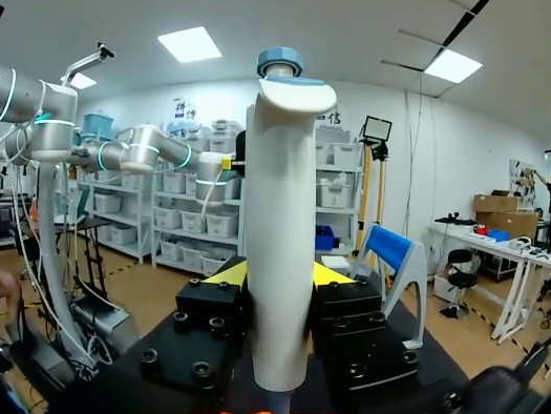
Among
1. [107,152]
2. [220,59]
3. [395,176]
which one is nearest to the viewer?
[107,152]

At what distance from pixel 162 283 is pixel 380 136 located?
8.837 ft

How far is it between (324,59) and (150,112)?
2.70 m

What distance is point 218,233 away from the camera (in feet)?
7.63

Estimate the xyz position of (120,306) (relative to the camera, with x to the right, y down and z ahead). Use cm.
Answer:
(-133.5, 90.4, 143.1)

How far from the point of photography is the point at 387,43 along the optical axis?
5.083 feet

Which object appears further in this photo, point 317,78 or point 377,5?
point 317,78

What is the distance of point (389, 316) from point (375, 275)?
33.5 centimetres

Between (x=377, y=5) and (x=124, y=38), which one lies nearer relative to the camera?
(x=377, y=5)

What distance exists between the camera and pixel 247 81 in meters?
2.69

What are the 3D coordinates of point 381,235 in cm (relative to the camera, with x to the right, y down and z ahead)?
(28.5, 8.4, 54.9)

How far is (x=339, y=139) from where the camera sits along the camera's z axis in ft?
8.49

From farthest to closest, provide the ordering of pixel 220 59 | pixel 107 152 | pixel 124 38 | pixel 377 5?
pixel 220 59 > pixel 124 38 > pixel 377 5 > pixel 107 152

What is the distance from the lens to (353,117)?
2555mm

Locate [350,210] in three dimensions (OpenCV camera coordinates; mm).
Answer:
(735, 46, 2112)

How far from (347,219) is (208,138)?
1.89 meters

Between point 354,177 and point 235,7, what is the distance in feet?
7.17

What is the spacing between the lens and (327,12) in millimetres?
1290

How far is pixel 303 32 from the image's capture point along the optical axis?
5.355 ft

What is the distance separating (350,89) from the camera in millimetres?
2529

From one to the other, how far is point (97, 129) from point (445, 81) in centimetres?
514.5

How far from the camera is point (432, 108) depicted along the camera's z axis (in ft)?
7.86

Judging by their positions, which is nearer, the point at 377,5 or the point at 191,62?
the point at 377,5
